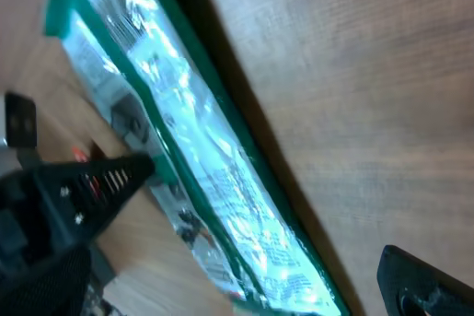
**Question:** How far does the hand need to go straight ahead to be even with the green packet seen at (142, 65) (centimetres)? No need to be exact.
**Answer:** 10

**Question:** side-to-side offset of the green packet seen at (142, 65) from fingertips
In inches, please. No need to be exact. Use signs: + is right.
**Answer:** -2

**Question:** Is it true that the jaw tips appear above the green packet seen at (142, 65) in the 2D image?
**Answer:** no

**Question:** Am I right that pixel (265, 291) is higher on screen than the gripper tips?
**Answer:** no

